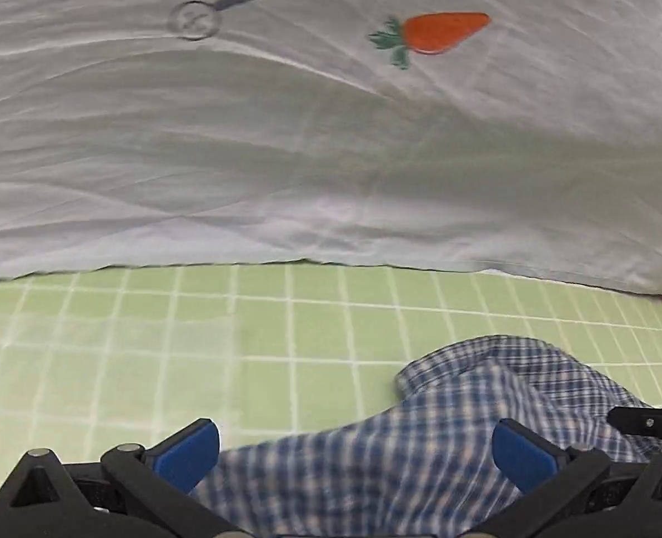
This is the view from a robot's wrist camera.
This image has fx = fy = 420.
Estimate the distance from the camera to the green gridded mat at (x=135, y=341). 0.23 metres
Estimate the distance from the camera to point (x=580, y=199). 0.32 metres
Estimate the distance from the camera to point (x=25, y=471). 0.07 metres
Estimate the distance from the camera to point (x=656, y=185). 0.30 metres
